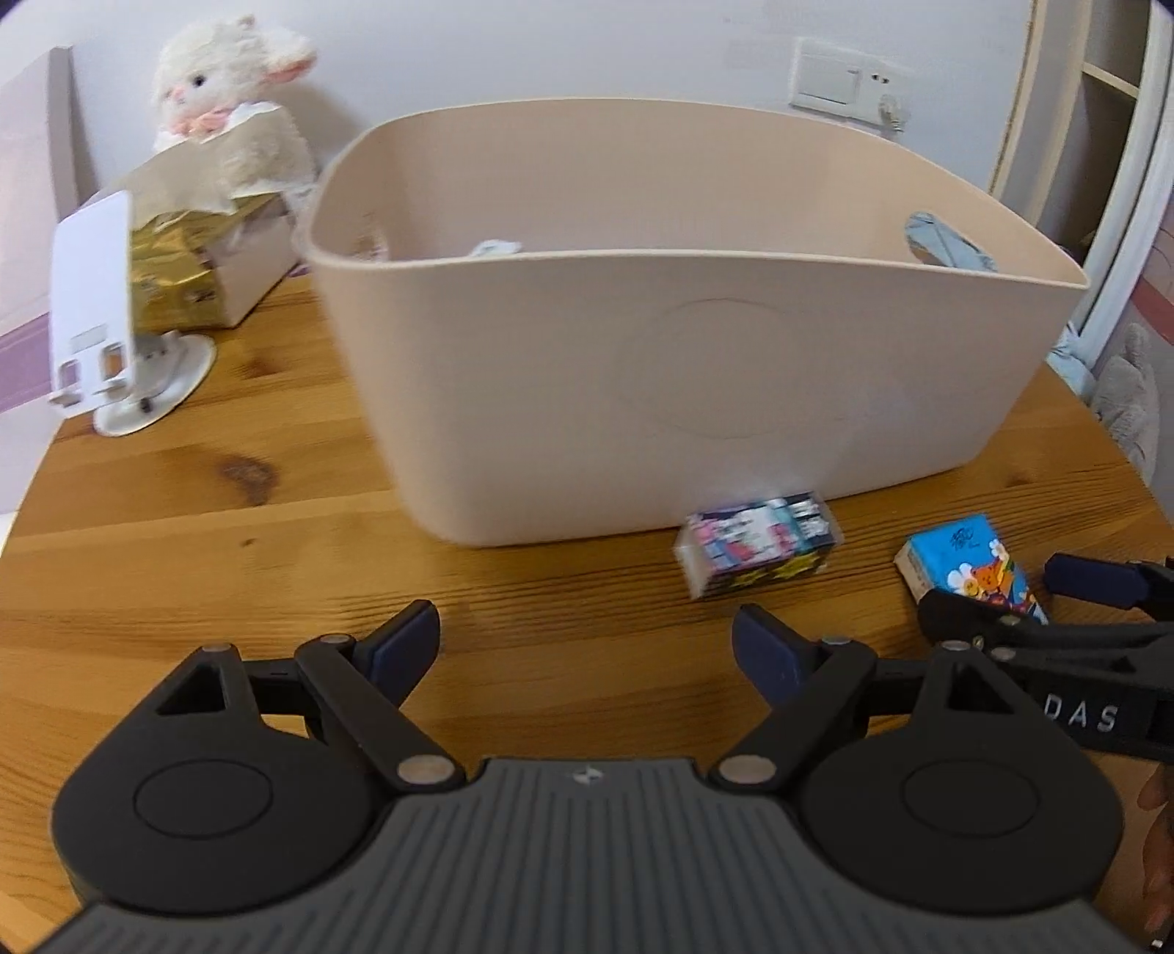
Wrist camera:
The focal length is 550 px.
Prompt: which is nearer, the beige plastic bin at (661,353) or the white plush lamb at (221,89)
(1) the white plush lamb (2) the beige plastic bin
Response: 2

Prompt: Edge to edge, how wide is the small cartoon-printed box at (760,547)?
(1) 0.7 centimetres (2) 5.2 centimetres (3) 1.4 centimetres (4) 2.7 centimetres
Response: 4

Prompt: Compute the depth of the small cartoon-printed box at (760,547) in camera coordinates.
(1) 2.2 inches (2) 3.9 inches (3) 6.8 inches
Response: 3

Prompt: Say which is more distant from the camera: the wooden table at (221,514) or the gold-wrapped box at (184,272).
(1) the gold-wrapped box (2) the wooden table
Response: 1

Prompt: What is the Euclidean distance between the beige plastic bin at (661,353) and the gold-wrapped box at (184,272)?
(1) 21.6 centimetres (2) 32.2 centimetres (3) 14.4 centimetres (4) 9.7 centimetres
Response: 2

